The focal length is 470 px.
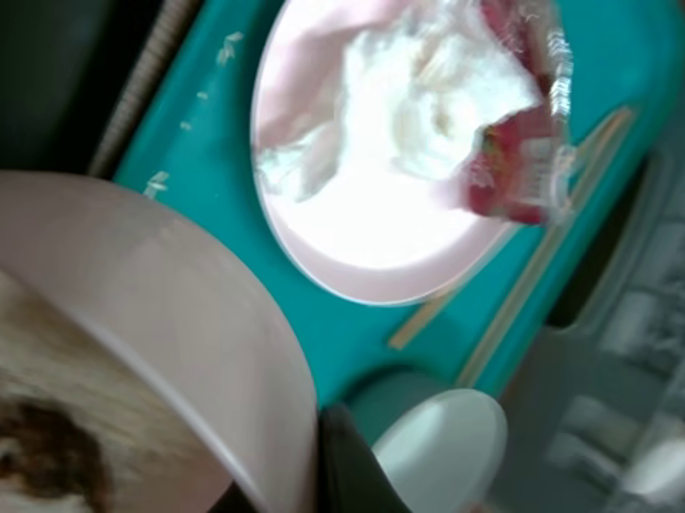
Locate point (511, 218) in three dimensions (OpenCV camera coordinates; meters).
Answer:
(0.096, -0.022, 0.270)

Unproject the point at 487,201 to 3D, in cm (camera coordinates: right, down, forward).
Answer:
(8.4, -3.2, 27.8)

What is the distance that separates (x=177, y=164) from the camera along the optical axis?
0.643 feet

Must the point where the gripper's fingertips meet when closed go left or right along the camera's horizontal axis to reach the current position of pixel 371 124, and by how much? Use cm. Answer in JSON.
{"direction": "right", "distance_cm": 2.1}

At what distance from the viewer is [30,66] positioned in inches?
6.15

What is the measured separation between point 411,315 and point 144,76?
0.207 meters

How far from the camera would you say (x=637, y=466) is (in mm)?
325

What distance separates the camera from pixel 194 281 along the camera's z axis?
71 mm

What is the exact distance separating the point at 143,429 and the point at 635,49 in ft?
1.287

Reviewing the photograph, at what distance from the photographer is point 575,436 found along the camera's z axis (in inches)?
13.71

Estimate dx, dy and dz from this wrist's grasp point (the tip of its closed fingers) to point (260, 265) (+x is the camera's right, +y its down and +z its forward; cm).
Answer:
(-3.5, -2.9, 13.8)

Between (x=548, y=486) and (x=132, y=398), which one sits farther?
(x=548, y=486)

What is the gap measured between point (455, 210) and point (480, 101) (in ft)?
0.235

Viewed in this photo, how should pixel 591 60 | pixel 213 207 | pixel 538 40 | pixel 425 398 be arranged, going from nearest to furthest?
pixel 213 207
pixel 538 40
pixel 425 398
pixel 591 60

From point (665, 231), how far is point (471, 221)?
0.504 feet

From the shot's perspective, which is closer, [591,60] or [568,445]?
[591,60]

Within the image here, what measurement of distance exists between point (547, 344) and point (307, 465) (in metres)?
0.352

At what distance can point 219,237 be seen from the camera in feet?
0.710

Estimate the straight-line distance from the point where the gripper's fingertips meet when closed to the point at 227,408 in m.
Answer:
0.040

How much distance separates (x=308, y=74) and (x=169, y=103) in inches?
2.54

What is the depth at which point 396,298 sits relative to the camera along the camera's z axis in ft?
0.865

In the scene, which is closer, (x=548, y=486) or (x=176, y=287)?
(x=176, y=287)

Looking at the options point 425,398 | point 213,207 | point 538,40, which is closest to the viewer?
point 213,207

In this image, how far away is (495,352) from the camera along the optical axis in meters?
0.358

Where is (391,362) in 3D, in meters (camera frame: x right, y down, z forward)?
(0.032, 0.070, 0.309)

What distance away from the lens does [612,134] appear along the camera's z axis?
13.76 inches

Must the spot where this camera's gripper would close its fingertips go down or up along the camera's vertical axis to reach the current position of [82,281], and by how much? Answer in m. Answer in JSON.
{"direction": "up", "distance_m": 0.031}
